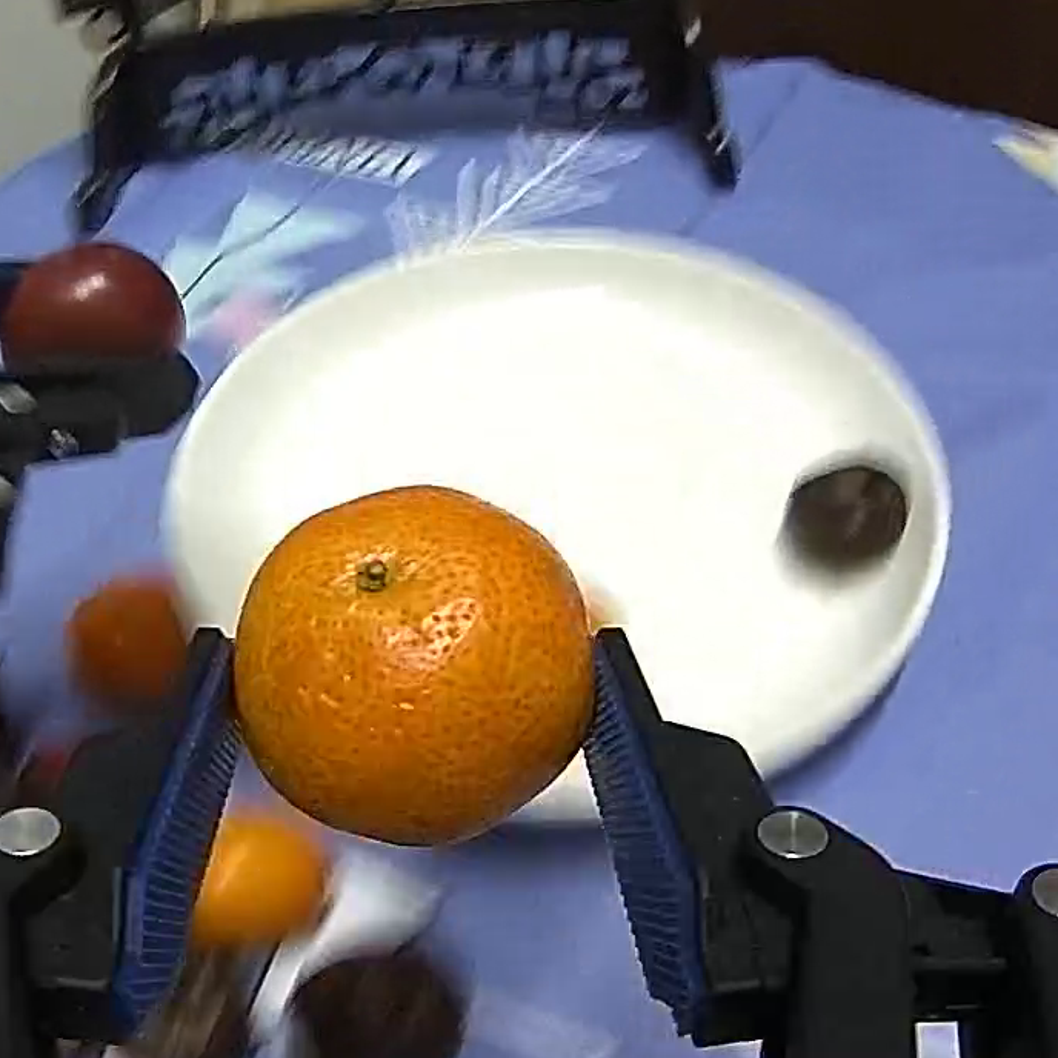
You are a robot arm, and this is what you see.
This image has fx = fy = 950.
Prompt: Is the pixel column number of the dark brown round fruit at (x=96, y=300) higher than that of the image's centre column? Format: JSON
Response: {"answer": "no"}

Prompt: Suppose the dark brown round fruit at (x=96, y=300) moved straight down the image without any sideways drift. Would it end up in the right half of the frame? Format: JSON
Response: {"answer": "no"}

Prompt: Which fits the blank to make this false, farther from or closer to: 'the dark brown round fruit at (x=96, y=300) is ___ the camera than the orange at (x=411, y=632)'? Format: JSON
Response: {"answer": "closer to"}

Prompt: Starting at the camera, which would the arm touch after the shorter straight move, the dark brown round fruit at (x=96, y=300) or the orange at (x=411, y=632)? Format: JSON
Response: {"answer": "the orange"}

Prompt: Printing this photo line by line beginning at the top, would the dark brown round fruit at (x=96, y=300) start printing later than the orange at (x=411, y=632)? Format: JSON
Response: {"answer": "no"}

